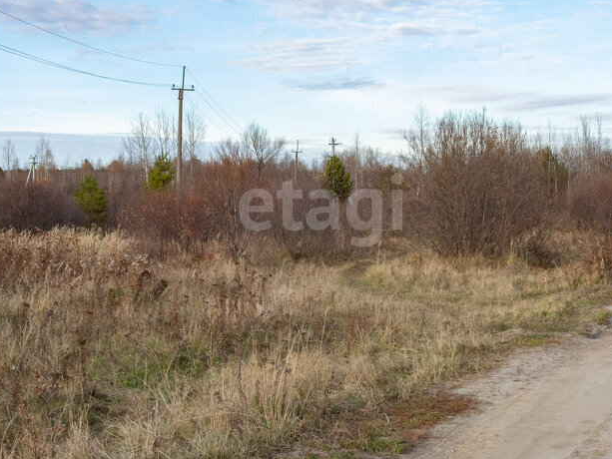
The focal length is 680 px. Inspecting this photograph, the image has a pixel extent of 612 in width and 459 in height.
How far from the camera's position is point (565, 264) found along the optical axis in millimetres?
15975

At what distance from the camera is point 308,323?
28.7ft

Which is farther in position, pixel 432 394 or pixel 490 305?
pixel 490 305

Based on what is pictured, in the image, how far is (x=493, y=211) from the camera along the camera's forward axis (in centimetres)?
1652

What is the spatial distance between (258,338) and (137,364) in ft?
5.17

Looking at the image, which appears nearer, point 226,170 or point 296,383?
point 296,383

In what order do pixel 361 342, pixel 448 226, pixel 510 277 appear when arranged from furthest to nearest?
pixel 448 226 → pixel 510 277 → pixel 361 342

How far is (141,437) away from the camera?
448 cm

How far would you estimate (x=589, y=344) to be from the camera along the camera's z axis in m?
8.01

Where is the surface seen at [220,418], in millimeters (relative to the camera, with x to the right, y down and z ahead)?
(-590, 1305, 4654)

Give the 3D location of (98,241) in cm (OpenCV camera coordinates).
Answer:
(-434, 27, 1430)

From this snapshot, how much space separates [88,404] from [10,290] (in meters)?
4.28

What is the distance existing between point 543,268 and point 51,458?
1384cm

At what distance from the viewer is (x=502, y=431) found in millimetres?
4865

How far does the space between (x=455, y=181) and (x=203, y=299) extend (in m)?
9.39

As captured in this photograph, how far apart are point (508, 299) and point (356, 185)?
129 ft

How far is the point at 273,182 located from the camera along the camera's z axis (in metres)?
18.8

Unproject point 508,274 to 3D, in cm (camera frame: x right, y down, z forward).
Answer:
(442, 99, 1464)

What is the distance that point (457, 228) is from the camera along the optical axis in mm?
16780

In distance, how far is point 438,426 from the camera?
5.04m

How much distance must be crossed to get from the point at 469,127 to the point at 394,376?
11397mm

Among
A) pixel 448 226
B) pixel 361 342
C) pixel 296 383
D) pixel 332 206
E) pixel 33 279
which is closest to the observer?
pixel 296 383

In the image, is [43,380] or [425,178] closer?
[43,380]
